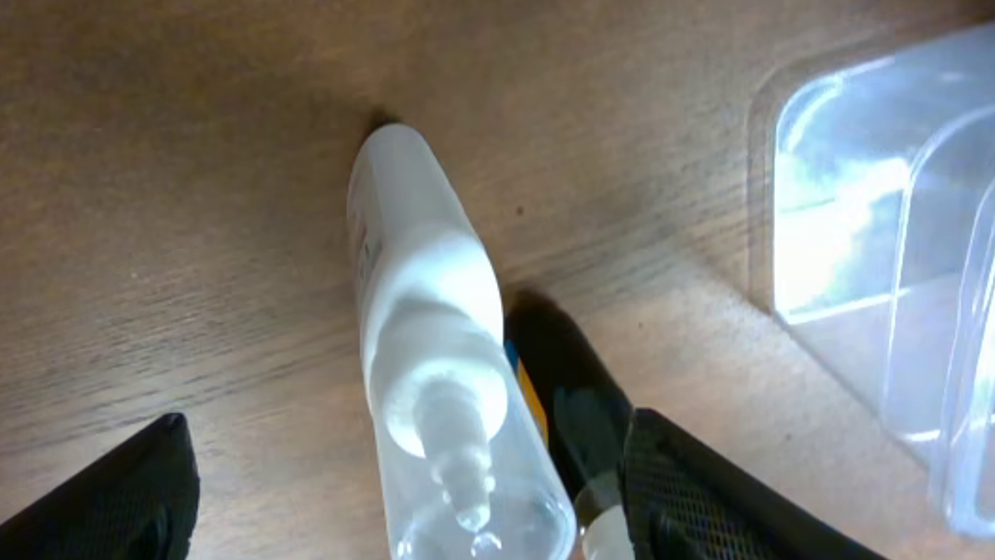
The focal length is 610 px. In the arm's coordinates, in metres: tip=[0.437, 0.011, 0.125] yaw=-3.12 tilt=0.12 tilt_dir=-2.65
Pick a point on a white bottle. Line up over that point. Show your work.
White bottle: at (477, 506)
Spot straight below the gripper: (394, 346)
Offset right in the image ≈ 0.011 m
Offset up in the image ≈ -0.011 m
Image right, in the arm's axes = (cos(yaw), sin(yaw)) = (cos(-3.12), sin(-3.12)) = (-1.000, -0.022)
Image up, in the arm's axes = (-sin(yaw), cos(yaw)) = (0.022, -1.000)
Move = offset right × image right + offset up × image up = 0.011 × (-1.000, -0.022) + (-0.011) × (0.022, -1.000) = (-0.011, 0.011) m
New position = tip + move = (0.437, 0.011) + (-0.011, 0.011) = (0.426, 0.022) m
Length of the move = √((-0.011)² + 0.011²) = 0.016 m
Lined up before the move (within 0.02 m)? 0.016 < 0.02, so yes
